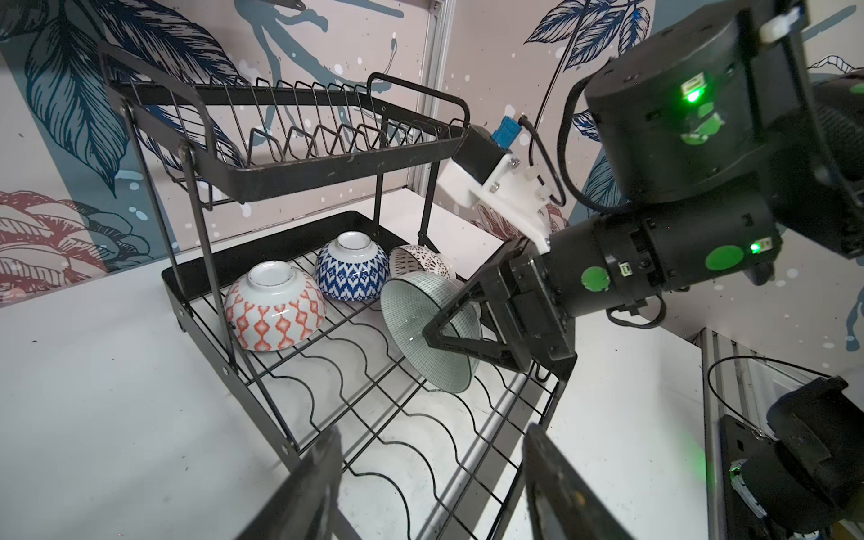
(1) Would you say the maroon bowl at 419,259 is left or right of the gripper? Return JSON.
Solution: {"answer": "left"}
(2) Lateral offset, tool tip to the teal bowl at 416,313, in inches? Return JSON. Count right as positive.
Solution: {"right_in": -0.5}
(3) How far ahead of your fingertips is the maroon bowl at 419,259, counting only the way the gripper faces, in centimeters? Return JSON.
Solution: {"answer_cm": 26.6}
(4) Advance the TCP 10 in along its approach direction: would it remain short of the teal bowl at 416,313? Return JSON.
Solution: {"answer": false}
